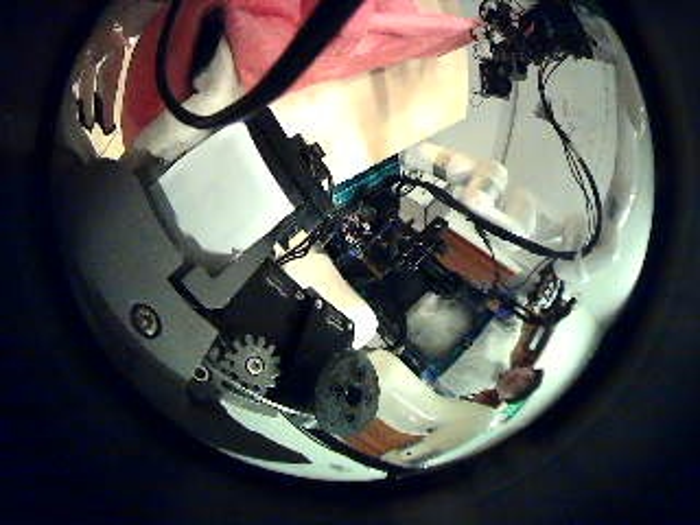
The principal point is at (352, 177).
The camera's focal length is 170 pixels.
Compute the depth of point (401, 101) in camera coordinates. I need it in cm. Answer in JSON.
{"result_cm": 39.4}

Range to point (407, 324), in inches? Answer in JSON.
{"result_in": 18.9}

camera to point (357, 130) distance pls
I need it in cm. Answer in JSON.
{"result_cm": 35.9}

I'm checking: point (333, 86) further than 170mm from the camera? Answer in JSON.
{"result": true}

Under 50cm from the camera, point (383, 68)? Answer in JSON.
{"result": true}

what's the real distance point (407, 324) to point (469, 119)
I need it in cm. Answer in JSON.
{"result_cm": 126.4}

